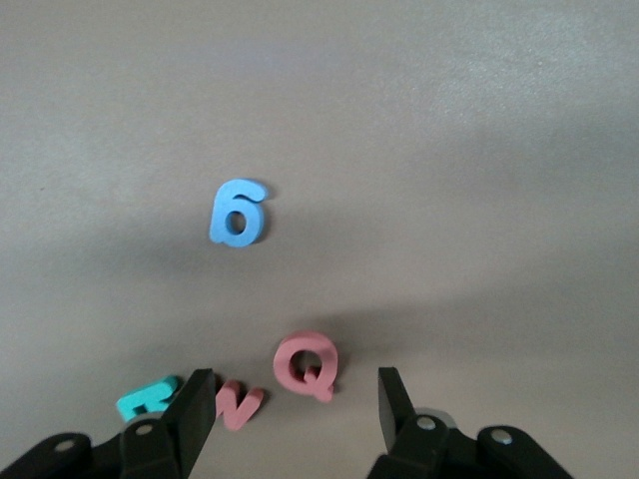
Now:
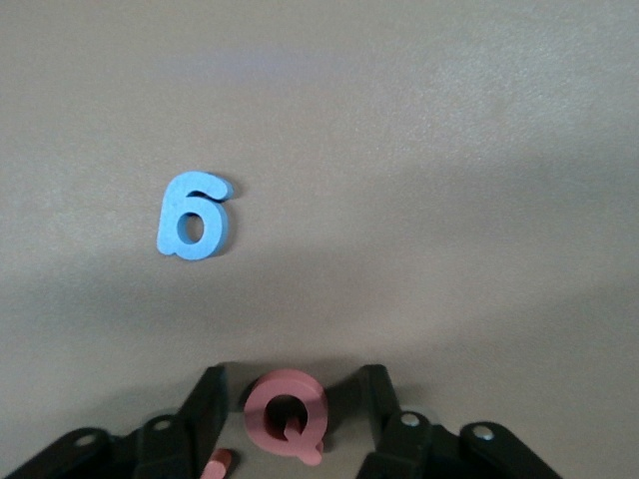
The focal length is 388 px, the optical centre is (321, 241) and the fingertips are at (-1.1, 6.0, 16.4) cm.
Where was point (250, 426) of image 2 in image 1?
[278, 372]
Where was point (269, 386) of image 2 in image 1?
[292, 343]
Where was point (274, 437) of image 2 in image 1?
[296, 380]
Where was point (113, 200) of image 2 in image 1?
[173, 198]
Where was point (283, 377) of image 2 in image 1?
[304, 337]
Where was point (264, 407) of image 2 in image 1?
[288, 359]
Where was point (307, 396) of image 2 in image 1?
[322, 351]
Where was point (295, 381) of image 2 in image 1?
[313, 340]
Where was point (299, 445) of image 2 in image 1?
[315, 387]
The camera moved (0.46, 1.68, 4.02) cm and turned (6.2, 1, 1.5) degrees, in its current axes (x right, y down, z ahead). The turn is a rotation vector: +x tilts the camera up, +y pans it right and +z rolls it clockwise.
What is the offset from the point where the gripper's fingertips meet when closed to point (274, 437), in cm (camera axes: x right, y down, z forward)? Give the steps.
In image 1: (296, 380)
Lens distortion: small, but there's too little parallax to triangulate reliably
Estimated depth ≈ 14.9 cm
Right of the camera = (x − centre x) × depth / focal length = (274 − 321) × 14.9 / 388 = -1.8 cm
Down from the camera = (y − centre y) × depth / focal length = (437 − 241) × 14.9 / 388 = 7.5 cm
Offset = (right, down, depth) − fingertips = (-1.8, 7.5, 14.9) − (-1.1, 6.0, 16.4) = (-0.7, 1.5, -1.5) cm
Between the fingers? maybe
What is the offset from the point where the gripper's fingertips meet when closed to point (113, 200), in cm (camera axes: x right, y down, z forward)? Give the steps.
In image 1: (173, 198)
Lens distortion: small
Corrected for the turn = (173, 198) rotated by (-6.2, -1, -1.5) degrees = (166, 244)
Disparity in x = 166 − 113 = 53 px
Pixels from centre = 166 − 321 = -155 px
Depth = (focal length × move right − pixels from centre × move ahead) / disparity = (388 × 0.46 − (-155) × 4.02) / 53 = (178.48 − (-623.1)) / 53 = 801.58 / 53 = 15.1 cm
Right of the camera = (x − centre x) × depth / focal length = (113 − 321) × 15.1 / 388 = -8.1 cm
Down from the camera = (y − centre y) × depth / focal length = (200 − 241) × 15.1 / 388 = -1.6 cm
Offset = (right, down, depth) − fingertips = (-8.1, -1.6, 15.1) − (-1.1, 6.0, 16.4) = (-7.0, -7.6, -1.3) cm
Between the fingers? no
